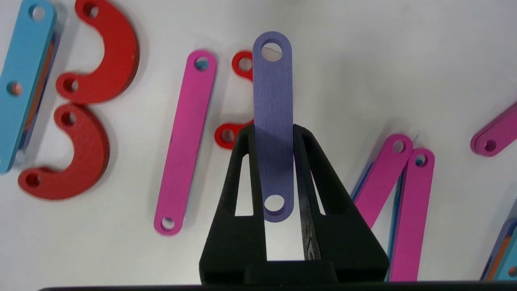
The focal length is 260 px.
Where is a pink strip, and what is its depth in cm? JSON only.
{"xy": [198, 77], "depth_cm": 17.2}
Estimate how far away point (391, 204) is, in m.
0.20
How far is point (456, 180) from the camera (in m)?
0.20
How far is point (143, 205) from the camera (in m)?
0.19
